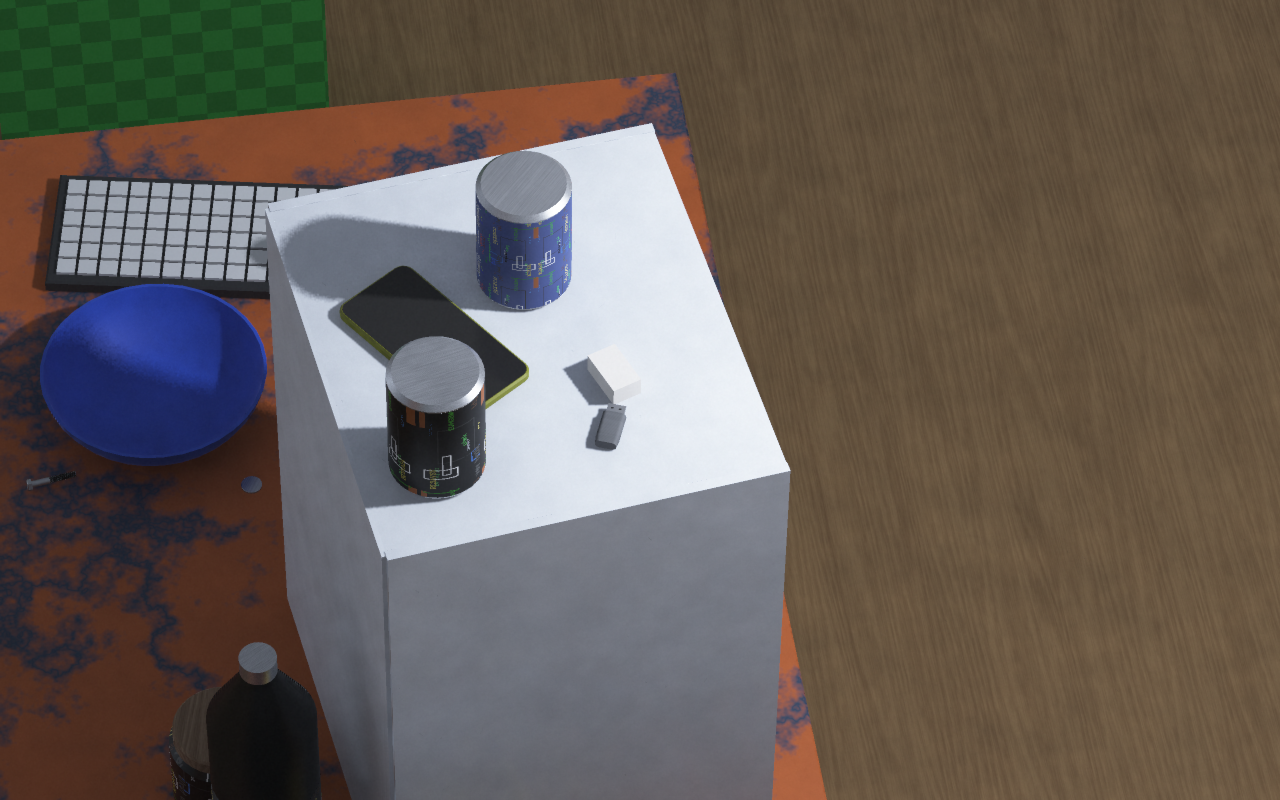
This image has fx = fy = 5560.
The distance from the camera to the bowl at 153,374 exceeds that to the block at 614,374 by 0.66 m.
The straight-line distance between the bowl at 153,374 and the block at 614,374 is 0.78 m.
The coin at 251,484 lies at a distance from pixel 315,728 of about 0.49 m.
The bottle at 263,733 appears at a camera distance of 4.36 m.
